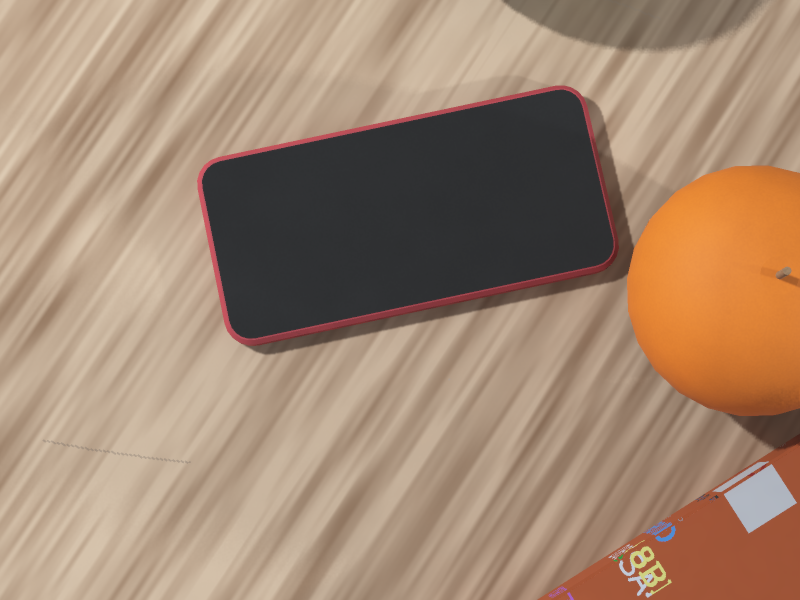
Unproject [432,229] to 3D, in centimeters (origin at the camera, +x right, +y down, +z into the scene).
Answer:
(1.2, -2.5, 55.4)

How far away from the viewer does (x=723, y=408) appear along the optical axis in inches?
20.05

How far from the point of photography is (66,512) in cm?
55.2

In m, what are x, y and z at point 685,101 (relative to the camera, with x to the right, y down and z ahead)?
(0.103, -0.072, 0.567)

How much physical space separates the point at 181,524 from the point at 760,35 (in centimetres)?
27.3

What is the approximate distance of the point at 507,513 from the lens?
1.804 ft

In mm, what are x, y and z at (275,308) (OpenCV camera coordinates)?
(-44, 3, 552)

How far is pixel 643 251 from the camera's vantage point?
510mm

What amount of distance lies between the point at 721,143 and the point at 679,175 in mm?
19

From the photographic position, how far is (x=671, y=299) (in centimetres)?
49.4

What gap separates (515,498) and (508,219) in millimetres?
98

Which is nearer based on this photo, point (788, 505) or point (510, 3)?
point (788, 505)

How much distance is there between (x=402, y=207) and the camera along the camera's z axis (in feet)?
1.821

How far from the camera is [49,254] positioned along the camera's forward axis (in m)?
0.564

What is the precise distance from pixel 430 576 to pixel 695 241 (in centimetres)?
15.2

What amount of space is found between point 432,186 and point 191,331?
10.0 cm

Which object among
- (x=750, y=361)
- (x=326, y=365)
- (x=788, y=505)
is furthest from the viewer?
(x=326, y=365)

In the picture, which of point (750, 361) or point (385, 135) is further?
point (385, 135)

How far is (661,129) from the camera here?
565 mm

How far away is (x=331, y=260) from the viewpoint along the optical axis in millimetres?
553

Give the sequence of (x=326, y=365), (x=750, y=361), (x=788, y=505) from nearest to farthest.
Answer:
(x=750, y=361), (x=788, y=505), (x=326, y=365)

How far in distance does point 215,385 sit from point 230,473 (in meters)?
0.032
